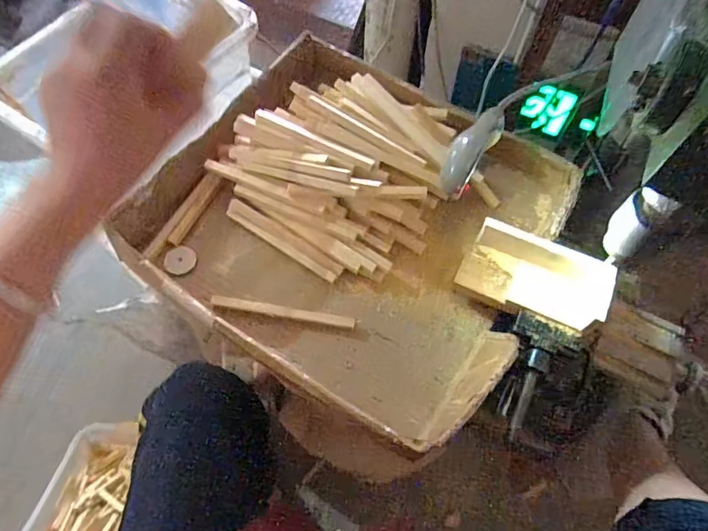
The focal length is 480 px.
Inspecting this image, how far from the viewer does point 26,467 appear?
1.043 metres

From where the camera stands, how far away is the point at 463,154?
447 mm

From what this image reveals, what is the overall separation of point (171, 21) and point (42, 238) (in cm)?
43.1

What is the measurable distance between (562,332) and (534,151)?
0.239m

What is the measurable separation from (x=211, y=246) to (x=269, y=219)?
0.250ft

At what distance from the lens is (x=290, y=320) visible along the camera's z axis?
0.533m

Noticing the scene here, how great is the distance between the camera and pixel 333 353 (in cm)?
52.1

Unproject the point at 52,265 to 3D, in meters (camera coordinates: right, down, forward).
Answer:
(-0.209, 0.000, 0.333)

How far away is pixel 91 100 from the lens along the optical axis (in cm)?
31.4

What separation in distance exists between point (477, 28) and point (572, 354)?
651 mm

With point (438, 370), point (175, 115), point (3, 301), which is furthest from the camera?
point (438, 370)

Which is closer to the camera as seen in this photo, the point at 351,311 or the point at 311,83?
the point at 351,311

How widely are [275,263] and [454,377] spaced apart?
0.241 metres

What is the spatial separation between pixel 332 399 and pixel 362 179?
0.241 m

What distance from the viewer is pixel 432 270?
22.49 inches

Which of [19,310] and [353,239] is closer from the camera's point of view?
[19,310]

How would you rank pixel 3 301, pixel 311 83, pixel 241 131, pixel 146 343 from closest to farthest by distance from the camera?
pixel 3 301
pixel 241 131
pixel 311 83
pixel 146 343

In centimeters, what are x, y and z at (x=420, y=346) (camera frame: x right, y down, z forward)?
(7.4, 9.0, 53.2)

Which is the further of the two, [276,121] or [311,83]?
[311,83]

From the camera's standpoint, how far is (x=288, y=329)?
1.739 feet

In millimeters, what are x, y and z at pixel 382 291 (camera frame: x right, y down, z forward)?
(33, 31, 557)

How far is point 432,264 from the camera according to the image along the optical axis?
1.883 ft

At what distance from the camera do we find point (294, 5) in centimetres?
178.7
